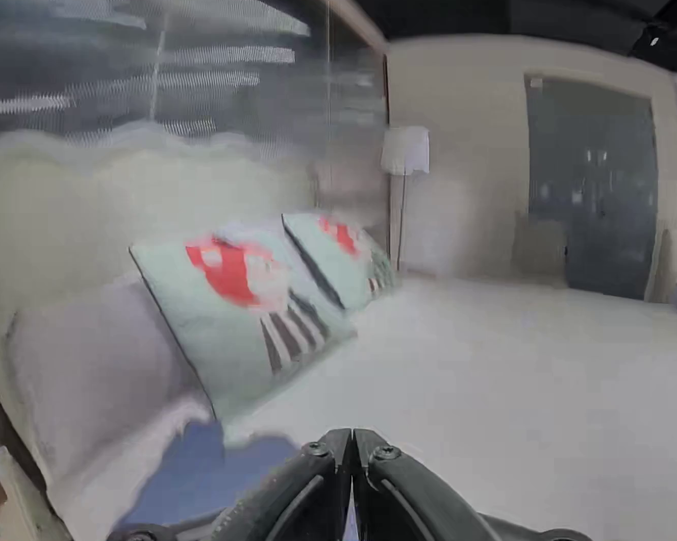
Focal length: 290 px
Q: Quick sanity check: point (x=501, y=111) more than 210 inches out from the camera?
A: No
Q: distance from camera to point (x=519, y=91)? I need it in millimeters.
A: Roughly 2089 millimeters
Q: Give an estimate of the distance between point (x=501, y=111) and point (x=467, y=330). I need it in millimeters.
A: Roughly 2544 millimeters
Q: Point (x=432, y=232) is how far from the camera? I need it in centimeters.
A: Roughly 275.2 centimeters
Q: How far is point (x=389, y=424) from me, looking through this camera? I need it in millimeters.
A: Roughly 405 millimeters
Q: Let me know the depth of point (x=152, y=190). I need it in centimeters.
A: Roughly 75.3 centimeters
